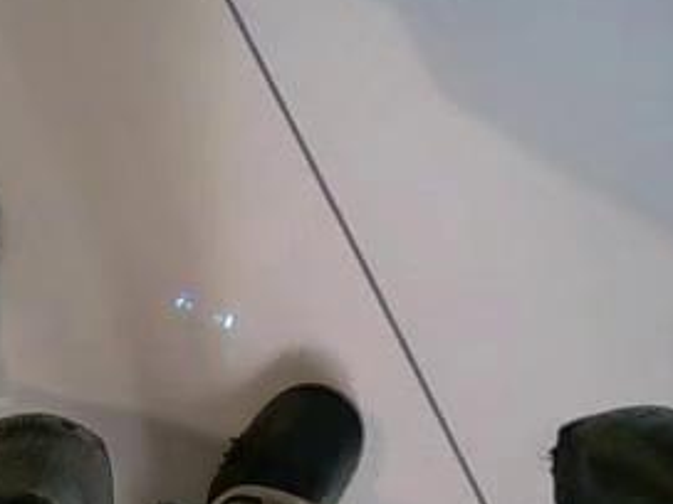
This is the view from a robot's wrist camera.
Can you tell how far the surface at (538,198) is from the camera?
That's 619 millimetres.

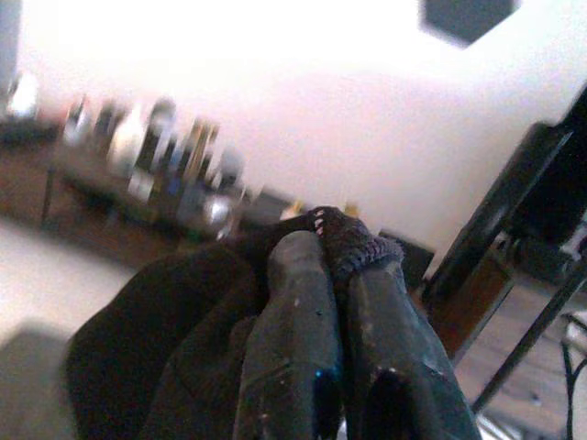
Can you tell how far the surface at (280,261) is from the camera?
That's 81 millimetres.

